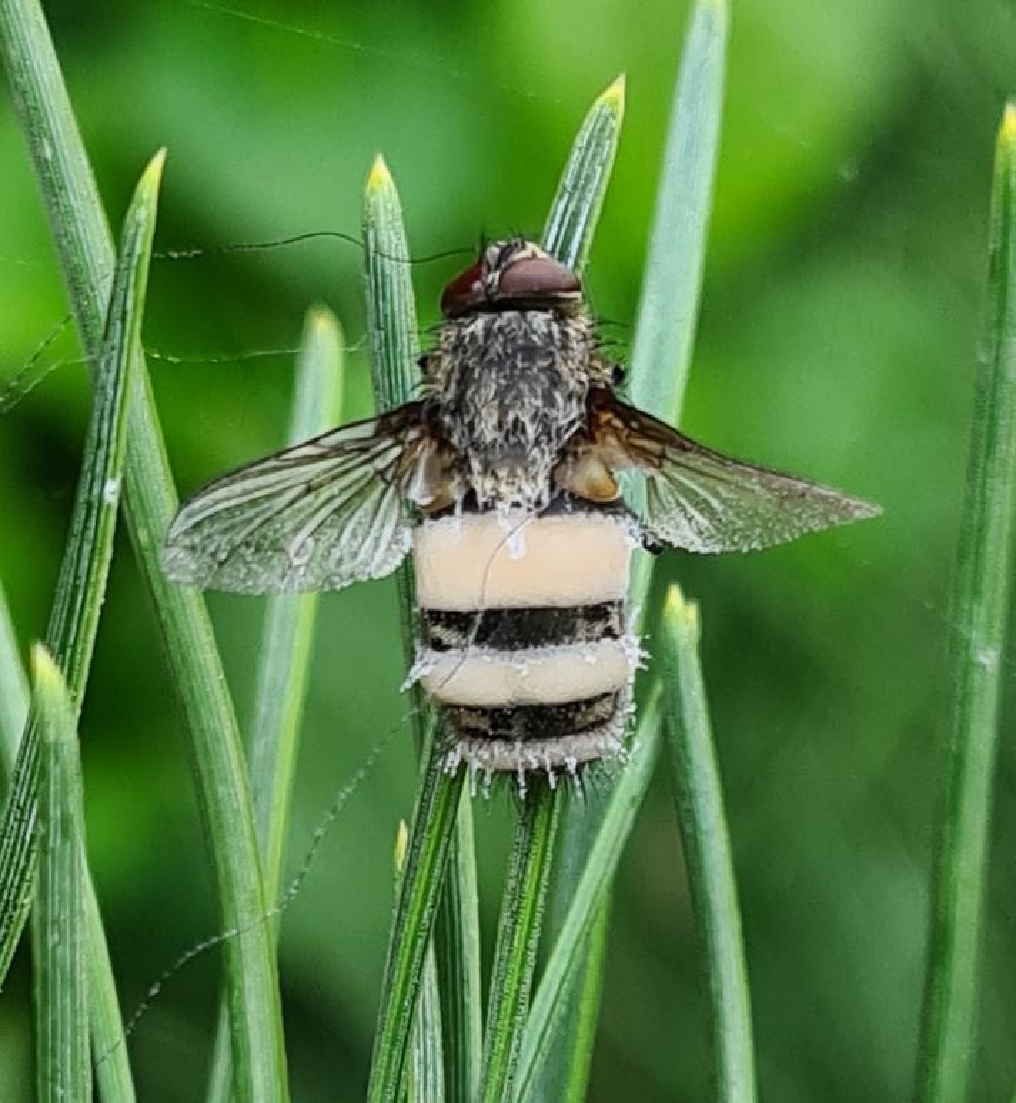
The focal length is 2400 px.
How far away does the fly seen at (500, 518) sit from the point where this was shot, in cm? That's 4.6 centimeters.
Is the separation between point (503, 555) and the camera under 6.9 centimeters? (Y/N) Y.
What's the range from the camera to point (956, 768), in cm? 4.8 centimeters or so.
